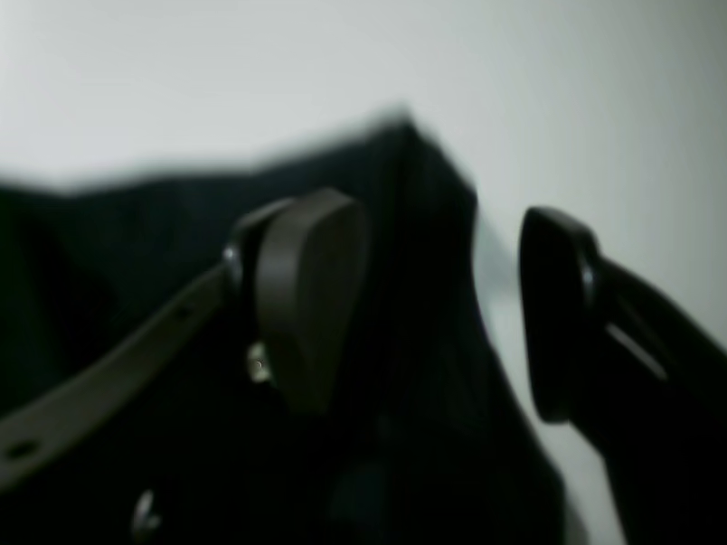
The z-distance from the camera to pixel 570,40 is 10.4 inches.
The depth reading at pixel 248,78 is 9.0 inches.
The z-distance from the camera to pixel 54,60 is 8.5 inches.
